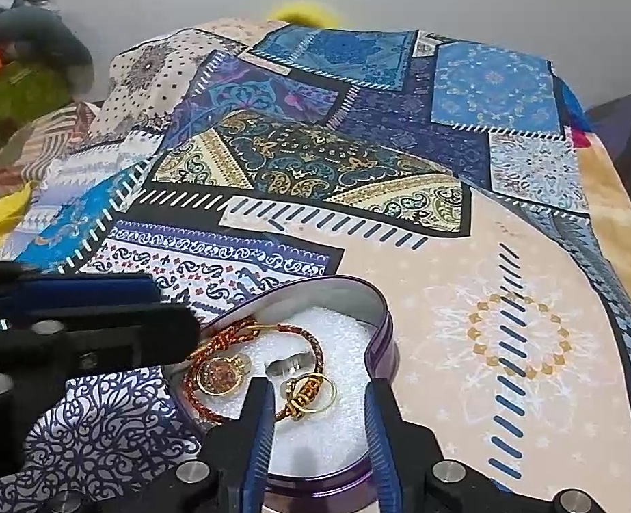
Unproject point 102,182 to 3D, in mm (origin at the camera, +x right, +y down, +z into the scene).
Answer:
(-178, -65, 322)

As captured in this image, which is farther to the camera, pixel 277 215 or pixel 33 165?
pixel 33 165

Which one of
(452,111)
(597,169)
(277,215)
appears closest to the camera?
(277,215)

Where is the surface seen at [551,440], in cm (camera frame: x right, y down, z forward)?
(9.7, 7.3, 14.1)

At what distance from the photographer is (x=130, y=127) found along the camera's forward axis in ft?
1.753

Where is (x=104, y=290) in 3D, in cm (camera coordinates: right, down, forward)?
(-7.0, 1.0, 12.8)

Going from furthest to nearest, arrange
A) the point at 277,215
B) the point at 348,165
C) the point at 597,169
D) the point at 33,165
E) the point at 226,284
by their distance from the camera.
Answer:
the point at 33,165 → the point at 597,169 → the point at 348,165 → the point at 277,215 → the point at 226,284

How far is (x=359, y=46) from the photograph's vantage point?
700 mm

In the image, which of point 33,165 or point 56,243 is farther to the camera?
point 33,165

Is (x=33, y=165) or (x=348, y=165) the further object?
(x=33, y=165)

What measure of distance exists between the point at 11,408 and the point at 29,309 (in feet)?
0.200

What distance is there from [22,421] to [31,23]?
175.5 cm

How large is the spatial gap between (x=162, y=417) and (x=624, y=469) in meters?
0.211

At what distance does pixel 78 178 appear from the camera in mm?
517

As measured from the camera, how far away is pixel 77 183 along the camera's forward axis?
1.676ft

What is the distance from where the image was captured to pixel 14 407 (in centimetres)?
6.2

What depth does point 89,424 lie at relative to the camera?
7.00 inches

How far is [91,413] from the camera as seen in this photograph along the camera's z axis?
0.184 m

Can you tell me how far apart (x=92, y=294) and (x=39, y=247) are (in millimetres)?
205

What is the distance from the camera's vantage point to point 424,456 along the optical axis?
0.081m

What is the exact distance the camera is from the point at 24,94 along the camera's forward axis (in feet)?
4.152

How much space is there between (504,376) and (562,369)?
0.031 meters

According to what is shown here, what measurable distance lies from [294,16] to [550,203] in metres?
1.156
